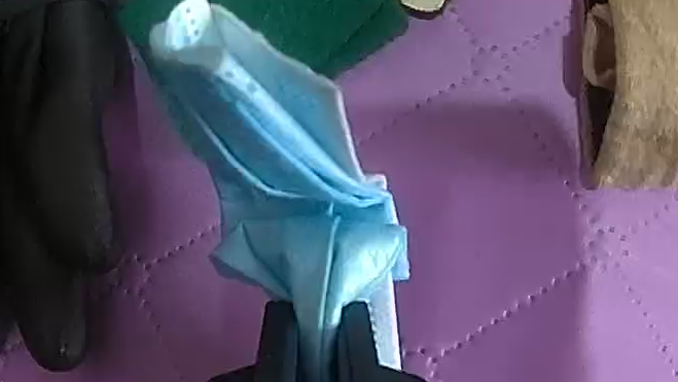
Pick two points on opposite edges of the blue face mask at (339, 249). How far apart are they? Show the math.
True span ≈ 3.2 cm
Endpoints: (252, 282), (400, 226)
Apparent span = √((400 − 252)² + (282 − 226)²) = 158 px
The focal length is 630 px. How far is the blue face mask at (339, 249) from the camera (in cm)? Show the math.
Depth = focal length × true span ÷ apparent span = 630 × 3.2 ÷ 158 = 12.8 cm
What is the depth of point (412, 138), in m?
0.169
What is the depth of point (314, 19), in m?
0.172
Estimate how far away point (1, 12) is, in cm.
15.9
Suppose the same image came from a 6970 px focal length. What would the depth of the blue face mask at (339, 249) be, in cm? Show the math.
Depth = focal length × true span ÷ apparent span = 6970 × 3.2 ÷ 158 = 141.2 cm
